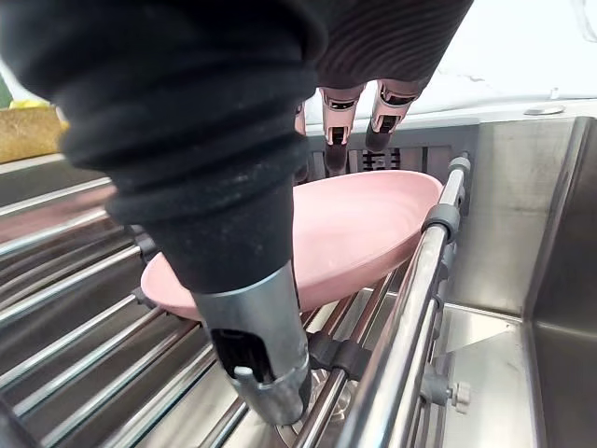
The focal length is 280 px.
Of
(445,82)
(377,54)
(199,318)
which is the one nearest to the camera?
(377,54)

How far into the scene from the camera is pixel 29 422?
5.98 inches

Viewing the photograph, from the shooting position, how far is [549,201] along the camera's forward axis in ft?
0.77

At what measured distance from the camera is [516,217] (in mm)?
252

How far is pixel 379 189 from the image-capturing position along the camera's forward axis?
0.747 feet

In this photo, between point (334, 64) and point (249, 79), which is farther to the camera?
point (334, 64)

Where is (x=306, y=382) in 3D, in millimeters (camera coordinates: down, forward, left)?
(43, 82, -4)

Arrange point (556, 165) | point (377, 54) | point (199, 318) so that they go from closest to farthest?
point (377, 54), point (199, 318), point (556, 165)

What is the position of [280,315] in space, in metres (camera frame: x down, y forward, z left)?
(0.020, 0.068, 0.003)

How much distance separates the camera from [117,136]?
0.146ft

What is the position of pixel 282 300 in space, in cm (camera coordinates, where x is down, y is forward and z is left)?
(1.6, 6.8, 0.2)

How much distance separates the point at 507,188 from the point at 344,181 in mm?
142

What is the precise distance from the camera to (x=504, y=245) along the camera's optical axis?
10.49 inches

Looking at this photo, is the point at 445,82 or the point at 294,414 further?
the point at 445,82

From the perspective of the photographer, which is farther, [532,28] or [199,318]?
[532,28]

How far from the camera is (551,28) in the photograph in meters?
0.28

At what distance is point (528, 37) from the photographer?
0.950 ft

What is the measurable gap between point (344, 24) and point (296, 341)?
7.7 cm

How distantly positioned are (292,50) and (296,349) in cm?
6.8

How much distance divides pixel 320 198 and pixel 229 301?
0.670 feet

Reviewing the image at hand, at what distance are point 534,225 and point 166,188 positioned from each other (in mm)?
308

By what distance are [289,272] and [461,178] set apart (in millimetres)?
136

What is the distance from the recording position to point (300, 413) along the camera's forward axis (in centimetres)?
8.6
